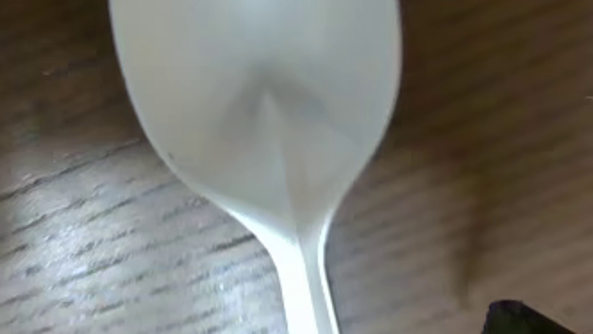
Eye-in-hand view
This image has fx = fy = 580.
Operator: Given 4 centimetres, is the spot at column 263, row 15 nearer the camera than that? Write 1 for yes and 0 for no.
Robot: 0
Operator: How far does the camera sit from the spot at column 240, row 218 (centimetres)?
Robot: 9.7 centimetres.
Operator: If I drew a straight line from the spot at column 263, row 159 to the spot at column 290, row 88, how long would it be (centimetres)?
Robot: 1.2 centimetres.
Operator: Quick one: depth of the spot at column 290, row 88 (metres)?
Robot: 0.088 metres.
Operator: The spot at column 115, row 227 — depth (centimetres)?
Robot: 9.6 centimetres.
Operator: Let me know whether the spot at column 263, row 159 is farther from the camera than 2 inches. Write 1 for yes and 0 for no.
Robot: 1
